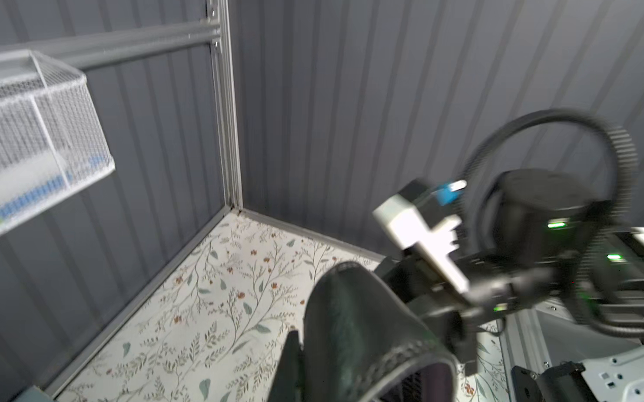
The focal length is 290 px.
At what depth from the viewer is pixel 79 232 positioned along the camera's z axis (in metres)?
0.471

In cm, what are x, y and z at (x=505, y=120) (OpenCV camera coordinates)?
(35.1, -14.6, 56.8)

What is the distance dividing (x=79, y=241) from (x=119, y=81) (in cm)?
25.7

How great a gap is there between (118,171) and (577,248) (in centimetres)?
63.6

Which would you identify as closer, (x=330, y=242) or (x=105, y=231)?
(x=105, y=231)

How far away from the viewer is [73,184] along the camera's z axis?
31.7 centimetres

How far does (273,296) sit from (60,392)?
0.374 m

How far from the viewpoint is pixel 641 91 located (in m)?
0.488

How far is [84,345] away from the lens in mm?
539

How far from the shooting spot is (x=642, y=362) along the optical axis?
1.302ft

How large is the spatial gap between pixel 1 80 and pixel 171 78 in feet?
0.963

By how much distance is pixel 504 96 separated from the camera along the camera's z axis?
54.7 cm

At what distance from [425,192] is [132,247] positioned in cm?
59.5

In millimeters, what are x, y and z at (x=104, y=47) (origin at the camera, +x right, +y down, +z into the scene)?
(-325, -215, 413)

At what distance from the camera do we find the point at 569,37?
47.6cm

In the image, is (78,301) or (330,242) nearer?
(78,301)

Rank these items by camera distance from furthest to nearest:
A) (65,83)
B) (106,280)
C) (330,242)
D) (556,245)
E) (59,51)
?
1. (330,242)
2. (106,280)
3. (59,51)
4. (65,83)
5. (556,245)

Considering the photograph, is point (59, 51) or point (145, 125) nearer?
point (59, 51)

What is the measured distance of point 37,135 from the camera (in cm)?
28.0

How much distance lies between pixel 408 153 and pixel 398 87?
0.465ft

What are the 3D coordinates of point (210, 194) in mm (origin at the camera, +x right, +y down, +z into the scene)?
(-311, -19, 805)

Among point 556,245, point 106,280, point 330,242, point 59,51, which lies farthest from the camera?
point 330,242

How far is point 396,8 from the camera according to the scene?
0.524m
